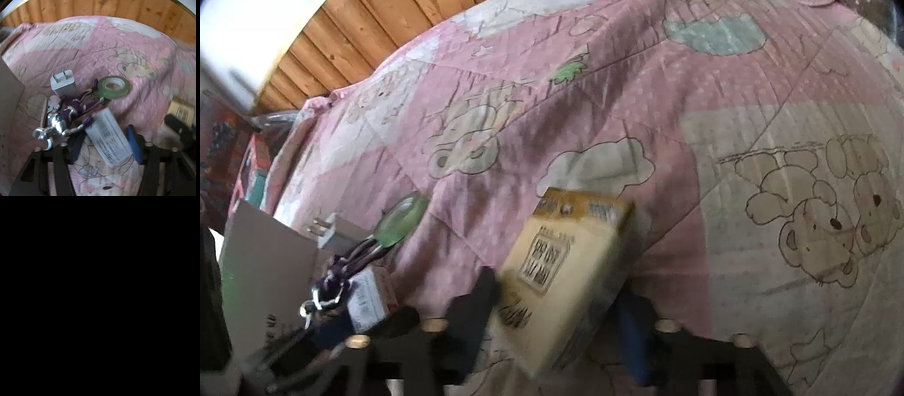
### Tell me the distance between the camera and the pink quilt near [144, 49].
Seen from the camera, the pink quilt near [144, 49] lies at a depth of 20.9cm.

### Say which is nearer to the lens: the white plug charger near [63, 83] or point [164, 92].
Comparing how far the white plug charger near [63, 83] and point [164, 92] are from the camera, the nearer is the white plug charger near [63, 83].

### Give me the range from the camera to the yellow carton near [181, 111].
From the lens, the yellow carton near [181, 111] is about 10.7cm away.

### Is the green tape roll near [113, 87] at a shallower depth than the white printed box near [111, 139]?
Nope.

